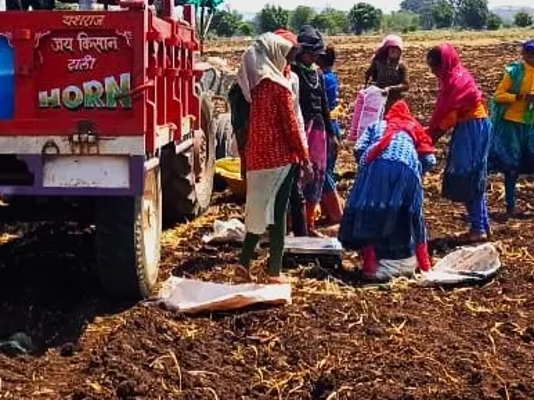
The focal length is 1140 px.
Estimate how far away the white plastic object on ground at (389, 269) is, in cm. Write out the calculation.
Edge pixels: (366, 275), (417, 271)
Real size ≈ 34.5 cm
Size in pixels = sqrt((417 - 366)^2 + (275 - 271)^2) = 51 px
Distance = focal length * real size / size in pixels = 1140 * 34.5 / 51 = 771.2 cm
